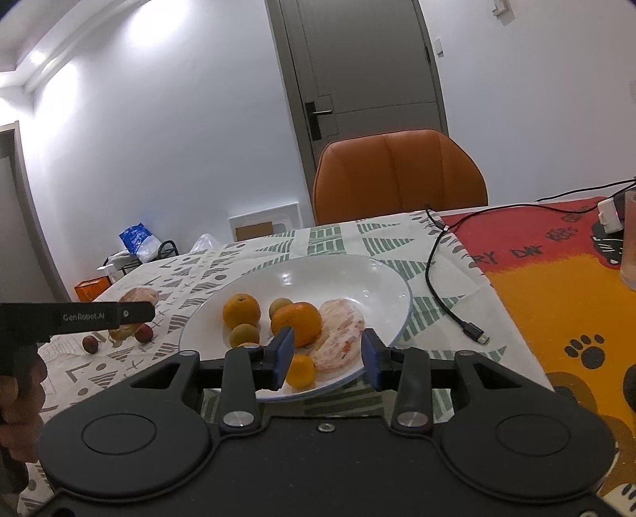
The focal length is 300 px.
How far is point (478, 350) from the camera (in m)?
0.21
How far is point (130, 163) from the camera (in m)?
1.72
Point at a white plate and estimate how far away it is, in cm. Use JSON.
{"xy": [381, 293], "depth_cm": 27.5}
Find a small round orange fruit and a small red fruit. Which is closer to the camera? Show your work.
Small round orange fruit: at (301, 316), depth ≈ 24.5 cm
Small red fruit: at (144, 334), depth ≈ 31.4 cm
Comparison: 24.5 < 31.4
Closer to the camera: small round orange fruit
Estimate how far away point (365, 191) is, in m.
0.79
